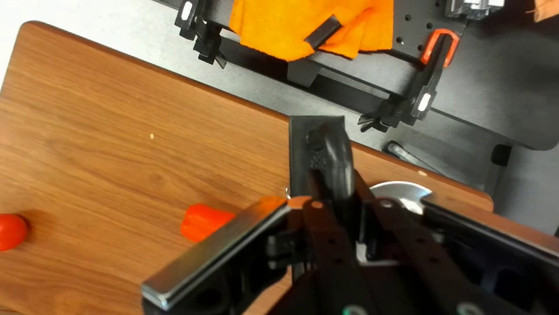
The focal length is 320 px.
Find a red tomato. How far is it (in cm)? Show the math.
Location: (16, 230)
Edges: (13, 214), (13, 247)
Size in the image = 247 - 214 = 33 px
Real size ≈ 3.8 cm
Distance from the camera = focal length · real size / size in the image = 320 · 3.8 / 33 = 36.8 cm
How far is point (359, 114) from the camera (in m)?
1.10
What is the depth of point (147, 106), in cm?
37.2
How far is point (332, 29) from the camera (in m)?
0.34
